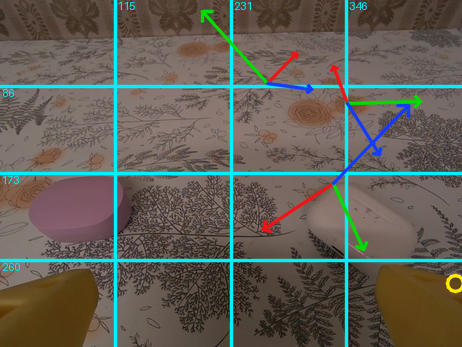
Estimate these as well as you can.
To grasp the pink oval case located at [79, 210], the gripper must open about 4.3 centimetres.
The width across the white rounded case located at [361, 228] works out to 4.1 centimetres.
